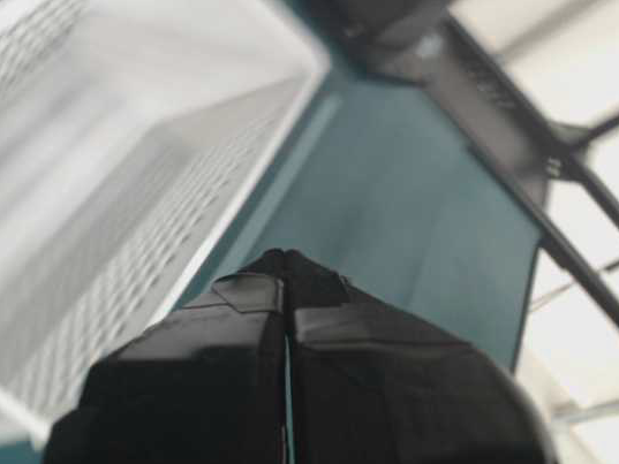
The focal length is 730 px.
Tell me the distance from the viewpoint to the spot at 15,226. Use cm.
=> Looks like 40.0 cm.
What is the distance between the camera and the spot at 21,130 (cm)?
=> 42.7 cm from the camera.
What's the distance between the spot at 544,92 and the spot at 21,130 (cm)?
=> Best guess: 114.5 cm.
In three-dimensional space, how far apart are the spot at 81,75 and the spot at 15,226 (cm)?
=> About 12.2 cm apart.
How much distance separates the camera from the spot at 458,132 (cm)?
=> 77.4 cm from the camera.
